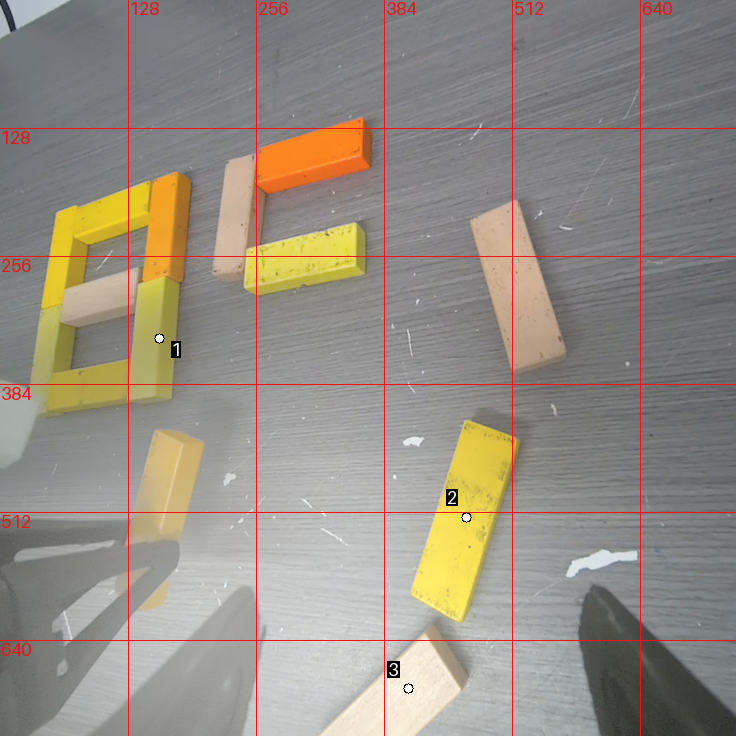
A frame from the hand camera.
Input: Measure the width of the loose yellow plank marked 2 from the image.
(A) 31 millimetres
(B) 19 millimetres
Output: A
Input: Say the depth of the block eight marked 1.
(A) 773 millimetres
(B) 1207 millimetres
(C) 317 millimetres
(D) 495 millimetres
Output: C
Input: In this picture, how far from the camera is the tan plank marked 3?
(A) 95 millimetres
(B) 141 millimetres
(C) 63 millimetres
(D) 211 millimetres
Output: D
